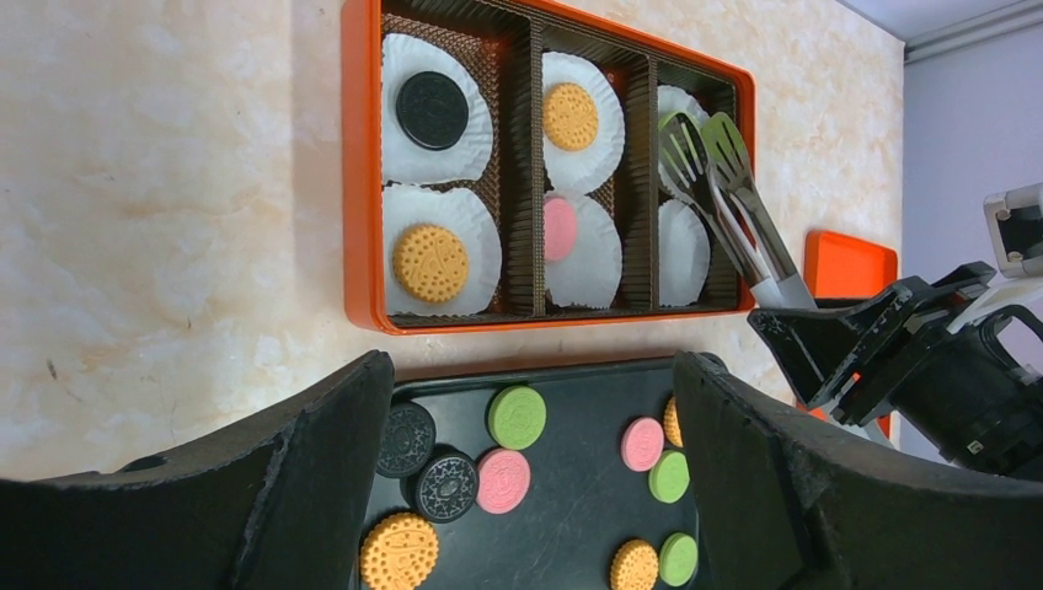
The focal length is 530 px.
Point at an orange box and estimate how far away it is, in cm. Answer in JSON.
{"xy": [508, 30], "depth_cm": 34.1}
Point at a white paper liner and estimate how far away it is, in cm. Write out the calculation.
Location: (415, 165)
Opposite edges: (437, 48), (437, 182)
Apparent size = 182 - 48 = 134 px
True size ≈ 8.4 cm
Distance from the camera = focal length * true size / apparent size = 530 * 8.4 / 134 = 33.2 cm
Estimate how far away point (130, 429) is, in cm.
25.7
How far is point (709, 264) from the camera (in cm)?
46.7
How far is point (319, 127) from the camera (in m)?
0.305
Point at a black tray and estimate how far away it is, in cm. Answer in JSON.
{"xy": [545, 546], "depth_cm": 39.6}
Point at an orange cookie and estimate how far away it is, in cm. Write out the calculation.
Location: (428, 258)
Opposite edges: (430, 225), (430, 302)
Apparent size = 302 - 225 = 77 px
True size ≈ 4.8 cm
Distance from the camera = focal length * true size / apparent size = 530 * 4.8 / 77 = 33.0 cm
